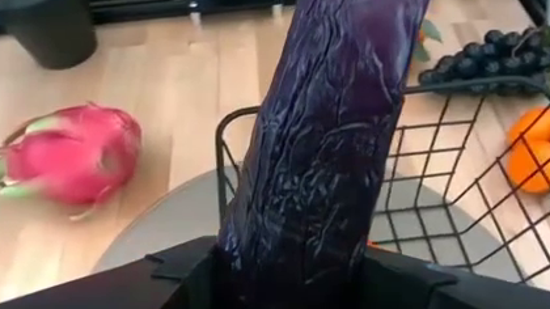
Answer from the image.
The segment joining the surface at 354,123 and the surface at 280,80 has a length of 1.7 cm.
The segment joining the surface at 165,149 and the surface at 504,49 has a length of 38.1 cm.
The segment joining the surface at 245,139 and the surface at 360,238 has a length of 39.3 cm.
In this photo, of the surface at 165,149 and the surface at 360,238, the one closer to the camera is the surface at 360,238.
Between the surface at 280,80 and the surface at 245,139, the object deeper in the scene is the surface at 245,139.
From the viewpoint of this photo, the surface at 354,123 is 8.2 cm away.
